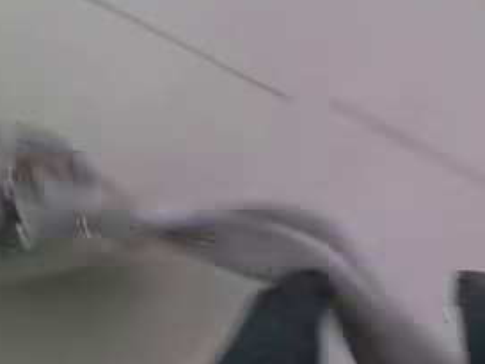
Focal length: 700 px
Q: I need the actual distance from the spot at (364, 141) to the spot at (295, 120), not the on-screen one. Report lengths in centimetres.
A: They're about 2.7 cm apart.
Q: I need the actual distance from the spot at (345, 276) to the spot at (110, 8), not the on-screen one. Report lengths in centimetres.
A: They're about 23.9 cm apart.
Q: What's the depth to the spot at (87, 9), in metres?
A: The depth is 0.302 m.
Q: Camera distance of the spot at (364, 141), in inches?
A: 10.2 in or so.
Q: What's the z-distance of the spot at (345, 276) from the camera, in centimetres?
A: Somewhere near 9.1 cm.
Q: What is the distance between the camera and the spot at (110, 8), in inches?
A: The spot at (110, 8) sits about 12.0 in away.
